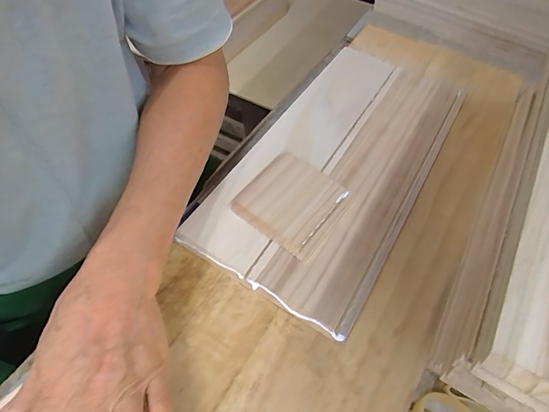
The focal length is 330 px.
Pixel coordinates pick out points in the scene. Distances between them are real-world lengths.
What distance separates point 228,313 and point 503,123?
1.351ft

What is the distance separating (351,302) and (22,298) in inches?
13.66

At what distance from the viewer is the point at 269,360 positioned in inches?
10.84

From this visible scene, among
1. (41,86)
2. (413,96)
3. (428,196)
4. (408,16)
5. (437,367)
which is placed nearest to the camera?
(41,86)

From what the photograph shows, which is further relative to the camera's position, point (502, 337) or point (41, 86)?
point (41, 86)

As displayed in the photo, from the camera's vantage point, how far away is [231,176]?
36.0 centimetres

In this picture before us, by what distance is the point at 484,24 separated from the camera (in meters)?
0.473

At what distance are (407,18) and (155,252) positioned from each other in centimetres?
55.7

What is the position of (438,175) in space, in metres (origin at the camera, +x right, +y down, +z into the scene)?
(0.198, -0.036, 0.381)

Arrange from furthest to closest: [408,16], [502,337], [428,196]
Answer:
[408,16]
[428,196]
[502,337]

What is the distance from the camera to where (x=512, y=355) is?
0.167 m

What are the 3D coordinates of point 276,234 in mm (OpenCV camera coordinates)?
(3, 28, 319)

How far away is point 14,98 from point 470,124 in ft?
1.521

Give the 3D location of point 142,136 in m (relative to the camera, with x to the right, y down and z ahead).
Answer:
(-0.112, -0.059, 0.286)

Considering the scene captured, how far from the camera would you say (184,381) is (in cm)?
26.8

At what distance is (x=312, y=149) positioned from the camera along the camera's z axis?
0.385 m

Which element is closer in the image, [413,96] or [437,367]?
[437,367]

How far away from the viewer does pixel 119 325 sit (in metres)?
0.227

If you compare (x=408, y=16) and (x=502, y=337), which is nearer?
(x=502, y=337)

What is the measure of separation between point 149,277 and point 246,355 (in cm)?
10.5

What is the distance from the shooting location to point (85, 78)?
233 mm

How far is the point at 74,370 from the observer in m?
0.210

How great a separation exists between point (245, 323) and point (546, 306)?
218 millimetres
